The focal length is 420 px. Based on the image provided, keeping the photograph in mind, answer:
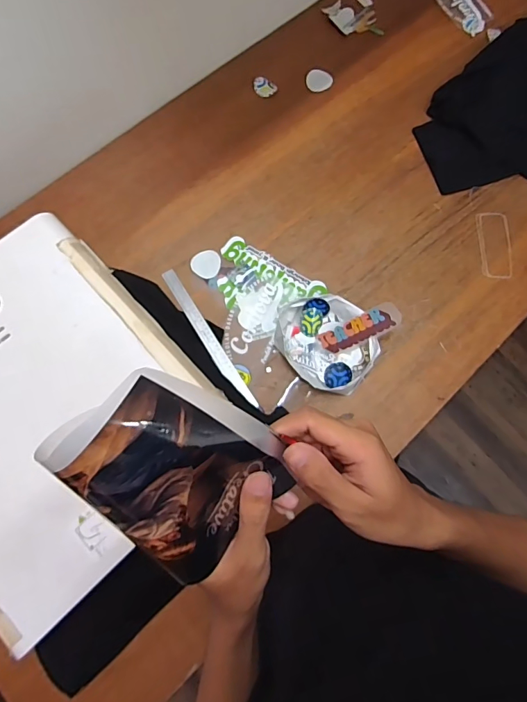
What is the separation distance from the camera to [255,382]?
2.662ft

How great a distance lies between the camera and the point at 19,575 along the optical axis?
607mm

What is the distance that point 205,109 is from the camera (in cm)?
94.8

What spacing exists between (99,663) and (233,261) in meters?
0.707

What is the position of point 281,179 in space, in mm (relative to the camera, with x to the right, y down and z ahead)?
(43, -384, 915)

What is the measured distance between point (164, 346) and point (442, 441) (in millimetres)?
1253

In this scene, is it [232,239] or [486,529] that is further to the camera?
[232,239]

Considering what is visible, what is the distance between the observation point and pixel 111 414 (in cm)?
22.0

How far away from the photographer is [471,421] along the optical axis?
156.7 centimetres

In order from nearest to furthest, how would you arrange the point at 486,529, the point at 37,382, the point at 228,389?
the point at 486,529 < the point at 37,382 < the point at 228,389

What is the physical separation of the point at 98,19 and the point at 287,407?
825mm

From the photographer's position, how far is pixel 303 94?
961 millimetres

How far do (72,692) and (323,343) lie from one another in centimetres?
65.5

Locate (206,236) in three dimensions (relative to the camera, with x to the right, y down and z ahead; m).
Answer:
(-0.116, -0.244, 0.885)

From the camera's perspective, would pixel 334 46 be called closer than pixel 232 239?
No

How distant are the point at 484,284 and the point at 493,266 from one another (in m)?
0.044

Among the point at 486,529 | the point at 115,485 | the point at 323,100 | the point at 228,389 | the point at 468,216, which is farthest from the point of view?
the point at 323,100

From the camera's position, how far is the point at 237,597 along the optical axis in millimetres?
299

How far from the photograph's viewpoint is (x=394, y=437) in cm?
78.5

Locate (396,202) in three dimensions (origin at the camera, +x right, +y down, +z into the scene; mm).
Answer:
(290, -324, 875)

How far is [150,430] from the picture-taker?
9.06 inches

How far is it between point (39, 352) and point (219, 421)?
0.519 metres

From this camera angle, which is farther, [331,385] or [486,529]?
[331,385]
